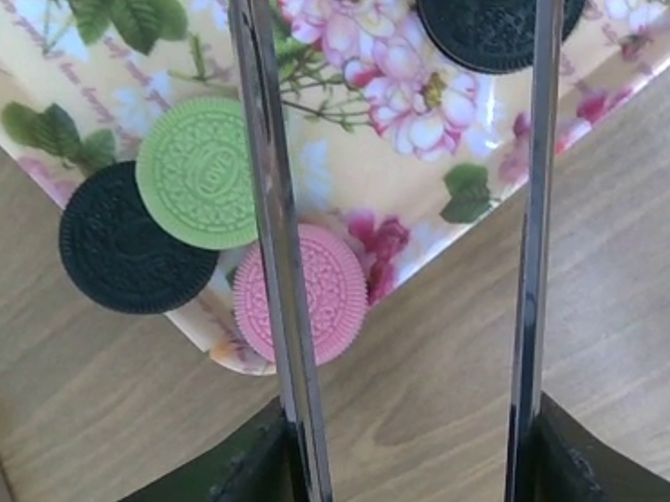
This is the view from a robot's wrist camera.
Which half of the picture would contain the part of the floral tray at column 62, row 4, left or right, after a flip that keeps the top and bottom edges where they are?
Right.
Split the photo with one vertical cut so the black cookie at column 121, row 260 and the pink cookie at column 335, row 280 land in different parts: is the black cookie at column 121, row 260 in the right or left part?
Left.
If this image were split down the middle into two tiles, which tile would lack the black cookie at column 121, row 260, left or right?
Right.
